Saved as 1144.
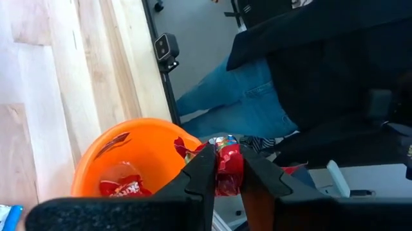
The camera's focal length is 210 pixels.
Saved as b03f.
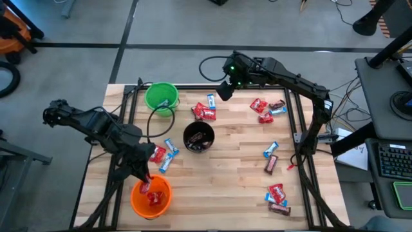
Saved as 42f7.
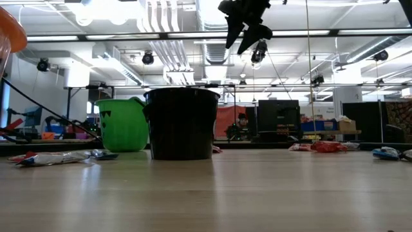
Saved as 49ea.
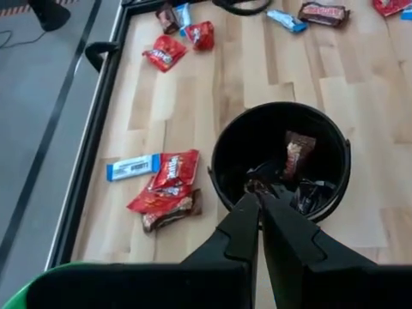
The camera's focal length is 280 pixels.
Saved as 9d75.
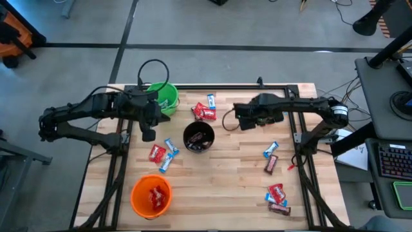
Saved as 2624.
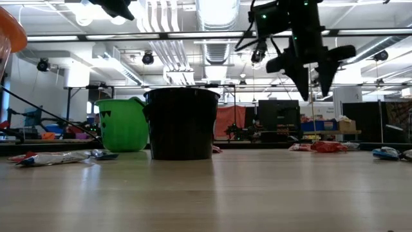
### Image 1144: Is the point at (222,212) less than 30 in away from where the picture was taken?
No

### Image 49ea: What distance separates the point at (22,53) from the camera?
95.5 in

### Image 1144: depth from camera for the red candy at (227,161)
3.5 in

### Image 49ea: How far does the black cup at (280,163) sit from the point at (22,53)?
107.0 in

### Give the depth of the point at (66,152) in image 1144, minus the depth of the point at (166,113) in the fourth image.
-8.6 in

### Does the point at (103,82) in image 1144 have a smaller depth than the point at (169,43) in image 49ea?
Yes

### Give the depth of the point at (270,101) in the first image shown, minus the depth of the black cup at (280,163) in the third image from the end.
10.7 in

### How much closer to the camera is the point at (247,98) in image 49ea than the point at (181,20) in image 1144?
51.2 in

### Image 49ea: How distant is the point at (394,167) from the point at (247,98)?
10.1 in

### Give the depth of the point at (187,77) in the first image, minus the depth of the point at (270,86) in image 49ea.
46.2 in

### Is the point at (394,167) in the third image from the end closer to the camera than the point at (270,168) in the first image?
No

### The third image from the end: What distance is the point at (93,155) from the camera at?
20.4 in

